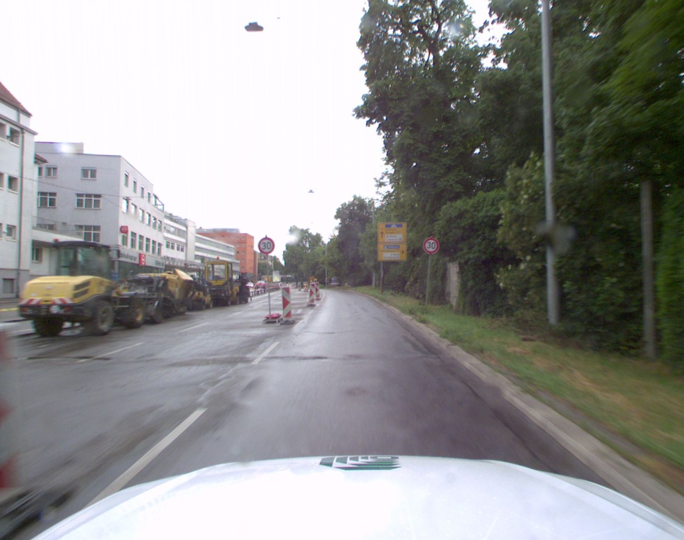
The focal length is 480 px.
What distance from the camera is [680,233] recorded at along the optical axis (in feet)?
32.7

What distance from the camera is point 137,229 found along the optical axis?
229 ft

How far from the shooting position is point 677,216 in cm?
1034

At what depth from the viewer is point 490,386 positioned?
643 cm

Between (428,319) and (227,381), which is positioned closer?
(227,381)

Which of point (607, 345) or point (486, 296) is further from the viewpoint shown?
point (486, 296)

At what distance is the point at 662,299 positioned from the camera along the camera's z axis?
1024 cm

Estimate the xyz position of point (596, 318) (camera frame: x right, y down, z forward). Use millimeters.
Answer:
(7033, 1318, 13189)

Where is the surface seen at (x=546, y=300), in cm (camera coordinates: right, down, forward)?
(570, 84, 1332)

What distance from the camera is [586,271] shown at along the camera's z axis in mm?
13453

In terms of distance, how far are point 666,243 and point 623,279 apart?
2.65m

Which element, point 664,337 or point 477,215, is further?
point 477,215

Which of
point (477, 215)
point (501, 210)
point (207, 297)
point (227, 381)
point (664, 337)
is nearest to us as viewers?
point (227, 381)

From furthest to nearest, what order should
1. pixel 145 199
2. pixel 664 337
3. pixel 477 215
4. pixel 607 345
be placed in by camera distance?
pixel 145 199 → pixel 477 215 → pixel 607 345 → pixel 664 337

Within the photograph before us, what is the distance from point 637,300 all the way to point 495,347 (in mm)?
5607

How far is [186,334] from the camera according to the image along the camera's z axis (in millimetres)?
13600

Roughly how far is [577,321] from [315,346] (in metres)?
7.29

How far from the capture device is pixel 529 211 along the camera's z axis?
13787 millimetres

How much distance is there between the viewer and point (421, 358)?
896cm

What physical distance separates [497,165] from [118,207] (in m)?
51.6

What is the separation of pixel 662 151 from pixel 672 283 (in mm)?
3489

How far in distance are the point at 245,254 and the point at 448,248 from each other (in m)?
7.86

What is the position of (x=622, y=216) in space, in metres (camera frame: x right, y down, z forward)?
(7.43, -1.40, 12.60)
